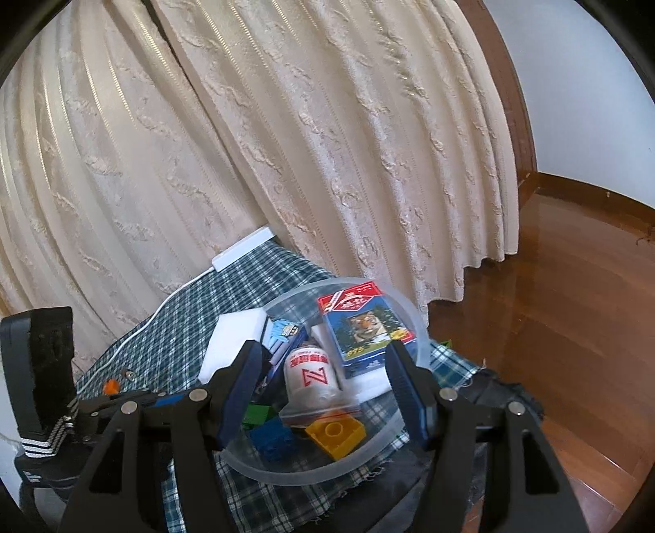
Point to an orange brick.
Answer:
[110,386]

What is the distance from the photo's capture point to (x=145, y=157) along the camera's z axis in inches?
17.00

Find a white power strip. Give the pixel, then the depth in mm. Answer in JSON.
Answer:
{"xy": [243, 248], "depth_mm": 605}

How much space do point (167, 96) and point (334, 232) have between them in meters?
0.57

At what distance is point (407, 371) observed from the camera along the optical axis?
0.294 ft

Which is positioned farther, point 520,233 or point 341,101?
point 520,233

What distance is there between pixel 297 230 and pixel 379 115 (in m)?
0.39

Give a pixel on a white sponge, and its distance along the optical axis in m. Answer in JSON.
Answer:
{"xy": [233, 340], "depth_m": 0.232}

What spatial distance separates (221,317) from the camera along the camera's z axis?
0.868ft

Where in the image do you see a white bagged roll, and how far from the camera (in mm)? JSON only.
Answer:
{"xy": [310, 376], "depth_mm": 170}

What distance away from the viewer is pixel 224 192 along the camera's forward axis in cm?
56.9

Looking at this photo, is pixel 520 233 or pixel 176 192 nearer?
pixel 176 192

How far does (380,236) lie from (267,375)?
0.66 m

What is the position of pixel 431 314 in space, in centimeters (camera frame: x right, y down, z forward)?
(52.6, 16.8, 113.0)

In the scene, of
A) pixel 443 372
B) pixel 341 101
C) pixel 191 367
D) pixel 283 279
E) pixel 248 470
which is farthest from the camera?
pixel 341 101

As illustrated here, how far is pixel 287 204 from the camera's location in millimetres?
599

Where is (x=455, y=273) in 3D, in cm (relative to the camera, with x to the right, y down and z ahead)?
(56.7, -2.5, 96.8)

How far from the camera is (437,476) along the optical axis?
41 mm

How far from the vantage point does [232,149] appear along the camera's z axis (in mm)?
473

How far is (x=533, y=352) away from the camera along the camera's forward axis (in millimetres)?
727

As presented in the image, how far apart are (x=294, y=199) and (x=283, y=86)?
285mm

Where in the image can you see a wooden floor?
(552, 328)

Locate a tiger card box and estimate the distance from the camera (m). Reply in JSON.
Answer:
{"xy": [364, 328], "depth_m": 0.195}
